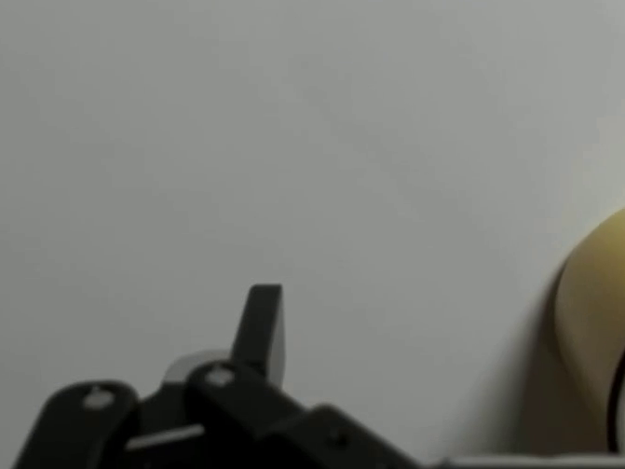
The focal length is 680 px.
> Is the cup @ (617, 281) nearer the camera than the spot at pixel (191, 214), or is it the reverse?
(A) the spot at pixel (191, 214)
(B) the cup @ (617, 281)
(B) the cup @ (617, 281)
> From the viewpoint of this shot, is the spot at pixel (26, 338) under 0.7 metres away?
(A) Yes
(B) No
(A) Yes
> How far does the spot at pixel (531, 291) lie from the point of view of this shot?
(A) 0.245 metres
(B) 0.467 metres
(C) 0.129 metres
(A) 0.245 metres
